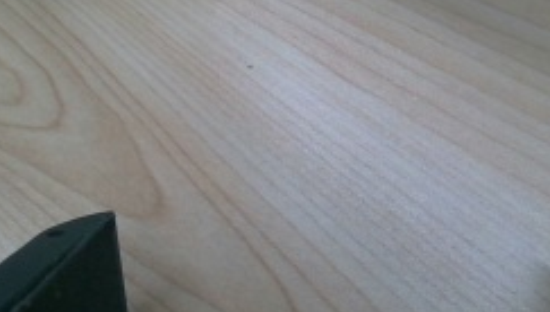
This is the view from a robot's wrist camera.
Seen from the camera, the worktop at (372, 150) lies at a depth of 11.0 centimeters.
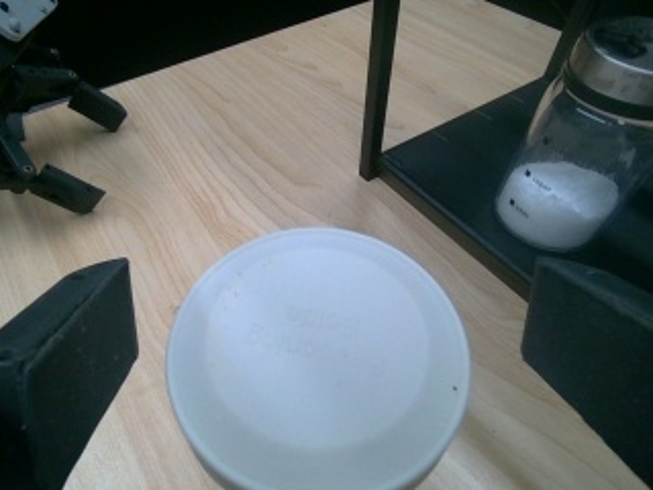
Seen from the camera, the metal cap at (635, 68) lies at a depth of 18.5 centimeters.
